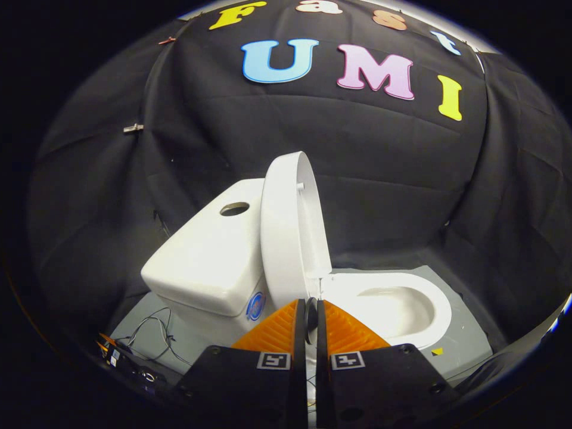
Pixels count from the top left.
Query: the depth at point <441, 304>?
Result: 15.4 in
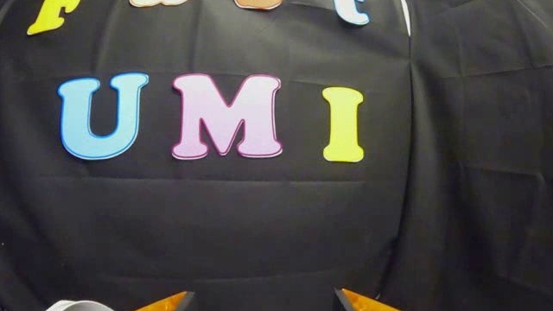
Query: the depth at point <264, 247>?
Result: 35.8 in
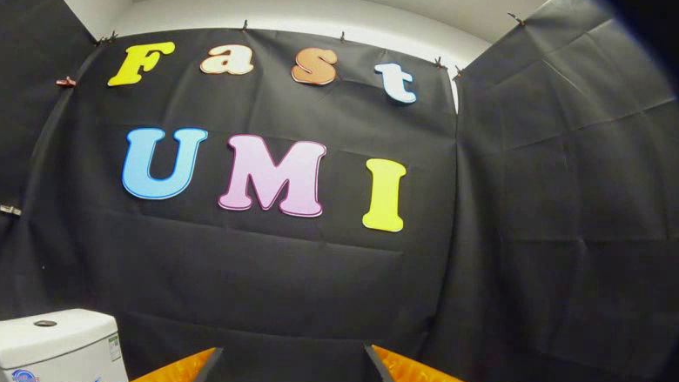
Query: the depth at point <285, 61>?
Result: 44.1 in
